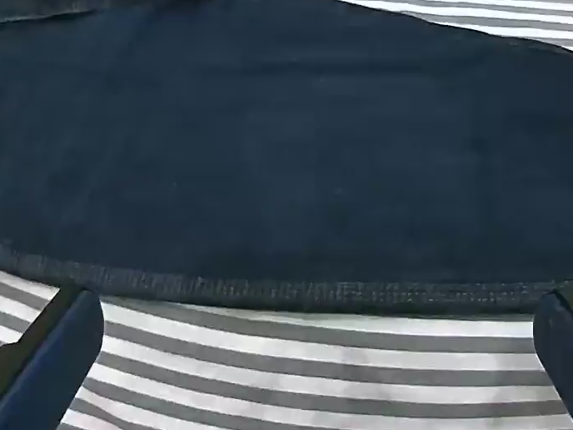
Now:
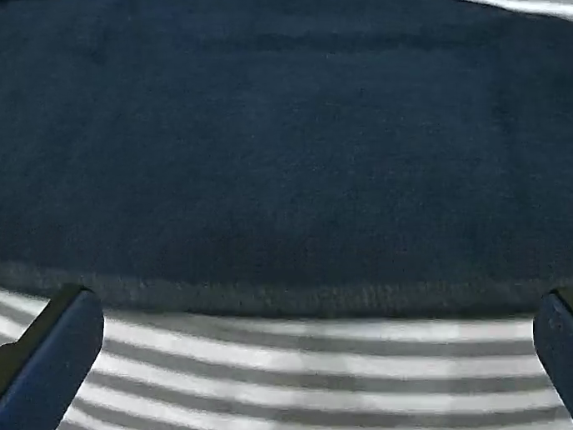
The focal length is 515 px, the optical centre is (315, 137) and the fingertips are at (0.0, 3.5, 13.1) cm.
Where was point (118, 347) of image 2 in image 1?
[121, 330]
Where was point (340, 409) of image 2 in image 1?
[331, 395]
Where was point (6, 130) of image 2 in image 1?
[31, 139]
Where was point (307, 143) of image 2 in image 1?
[301, 158]
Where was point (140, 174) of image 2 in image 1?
[150, 181]
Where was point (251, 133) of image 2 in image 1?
[252, 150]
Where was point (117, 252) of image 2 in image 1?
[128, 249]
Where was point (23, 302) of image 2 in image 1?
[40, 290]
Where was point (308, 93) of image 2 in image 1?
[303, 113]
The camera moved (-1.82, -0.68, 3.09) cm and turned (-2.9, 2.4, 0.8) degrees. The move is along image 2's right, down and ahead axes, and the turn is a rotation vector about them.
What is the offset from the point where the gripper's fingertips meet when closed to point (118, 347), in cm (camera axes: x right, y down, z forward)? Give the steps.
Same point in image 1: (121, 330)
Lens distortion: noticeable, but triangulation still works here
Corrected for the turn = (121, 330) rotated by (2.9, -2.4, -0.8) degrees = (102, 307)
Parallax in y = 307 − 347 = -40 px
Pixels from centre = 307 − 137 = 170 px
Depth = (focal length × move down − pixels from centre × move ahead) / parallax = (515 × (-0.68) − 170 × 3.09) / (-40) = (-350.2 − 525.3) / (-40) = -875.5 / (-40) = 21.9 cm
Right of the camera ≈ -9.4 cm
Down from the camera ≈ 10.1 cm
From the fingertips = (right, down, depth) − fingertips = (-9.4, 10.1, 21.9) − (0.0, 3.5, 13.1) = (-9.4, 6.6, 8.8) cm
Between the fingers? no
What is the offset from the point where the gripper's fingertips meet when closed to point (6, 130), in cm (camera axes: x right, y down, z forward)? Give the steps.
Same point in image 1: (31, 139)
Lens distortion: too large to triangulate
Depth by eye ≈ 28.2 cm
Right of the camera ≈ -19.5 cm
Down from the camera ≈ -0.4 cm
From the fingertips = (right, down, depth) − fingertips = (-19.5, -0.4, 28.2) − (0.0, 3.5, 13.1) = (-19.5, -3.9, 15.1) cm
Between the fingers? no
